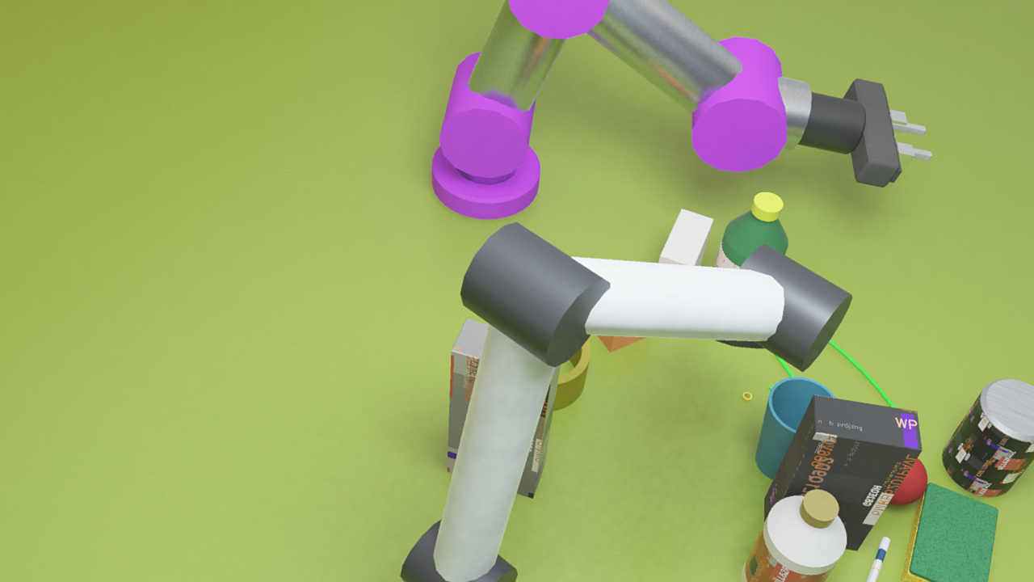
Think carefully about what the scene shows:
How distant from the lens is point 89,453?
3.408 ft

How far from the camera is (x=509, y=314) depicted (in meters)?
0.641

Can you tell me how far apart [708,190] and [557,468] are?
1.542 feet

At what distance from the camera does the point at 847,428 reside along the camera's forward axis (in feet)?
2.951

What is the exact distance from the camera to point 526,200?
1293mm

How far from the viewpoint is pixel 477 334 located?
3.015 ft

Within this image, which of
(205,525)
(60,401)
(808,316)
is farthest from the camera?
(60,401)

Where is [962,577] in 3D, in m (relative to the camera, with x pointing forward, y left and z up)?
(0.980, -0.414, -0.266)

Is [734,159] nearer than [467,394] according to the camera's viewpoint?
No

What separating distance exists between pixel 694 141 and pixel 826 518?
17.94 inches

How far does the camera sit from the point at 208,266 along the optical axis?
1.211 meters

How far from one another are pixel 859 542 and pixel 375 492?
0.470m

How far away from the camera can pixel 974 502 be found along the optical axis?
1.035m

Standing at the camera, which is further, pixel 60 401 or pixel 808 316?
pixel 60 401

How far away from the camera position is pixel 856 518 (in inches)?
38.65

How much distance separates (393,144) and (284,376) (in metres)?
0.389

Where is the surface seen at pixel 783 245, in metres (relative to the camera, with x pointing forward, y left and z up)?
(1.117, -0.282, 0.048)

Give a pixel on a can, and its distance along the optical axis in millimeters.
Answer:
(993, 440), 1013 millimeters

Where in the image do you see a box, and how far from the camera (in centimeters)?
(849,459), 91.5 centimeters
